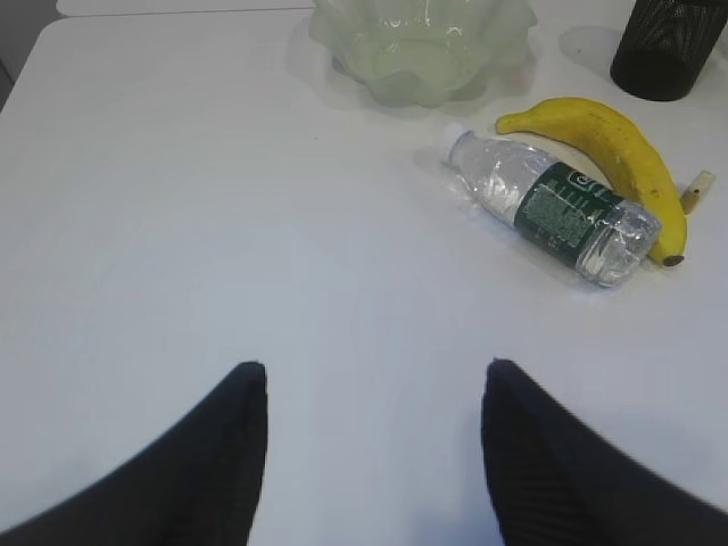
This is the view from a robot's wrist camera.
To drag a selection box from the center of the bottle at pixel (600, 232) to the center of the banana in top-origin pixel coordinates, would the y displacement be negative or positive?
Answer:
negative
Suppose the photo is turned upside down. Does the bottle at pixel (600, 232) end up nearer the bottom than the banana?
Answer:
no
